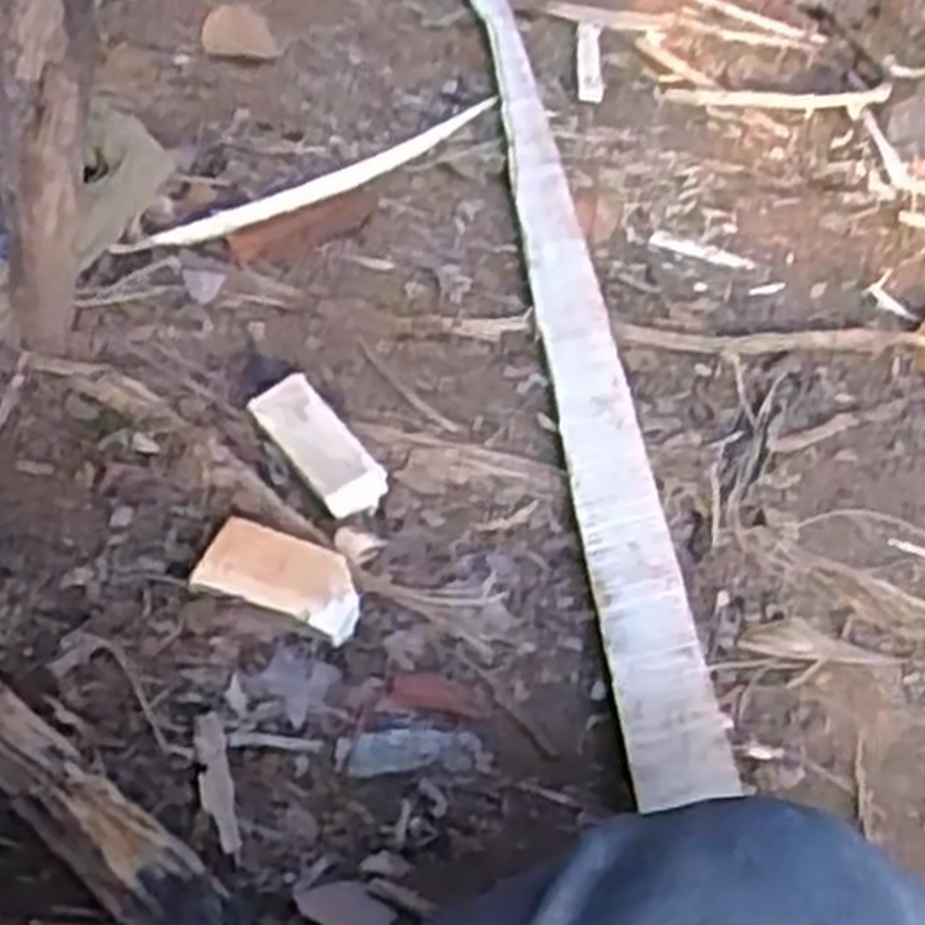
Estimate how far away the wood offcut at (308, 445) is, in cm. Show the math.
Edge pixels: (272, 386), (374, 511)
True size ≈ 9.5 cm
Size in pixels = sqrt((374 - 272)^2 + (511 - 386)^2) = 161 px
Focal length ≈ 1320 px
Distance from the camera = focal length * true size / size in pixels = 1320 * 9.5 / 161 = 77.9 cm
